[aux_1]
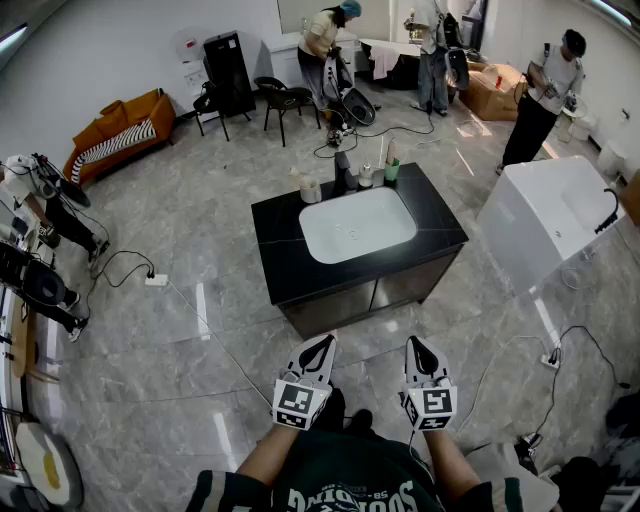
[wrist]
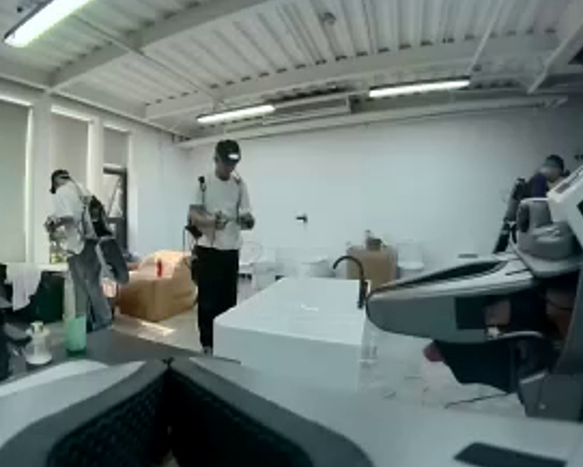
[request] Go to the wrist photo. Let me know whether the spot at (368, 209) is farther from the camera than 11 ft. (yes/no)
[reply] Yes.
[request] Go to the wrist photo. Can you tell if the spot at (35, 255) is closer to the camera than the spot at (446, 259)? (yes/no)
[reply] Yes.
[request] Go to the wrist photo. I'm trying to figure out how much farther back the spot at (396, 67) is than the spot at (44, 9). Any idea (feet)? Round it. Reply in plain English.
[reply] The extra depth of the spot at (396, 67) over the spot at (44, 9) is 7 ft.
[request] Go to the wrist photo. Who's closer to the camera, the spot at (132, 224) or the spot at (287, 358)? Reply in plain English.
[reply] Looking at the spot at (132, 224) and the spot at (287, 358), what sits nearer the lens is the spot at (287, 358).
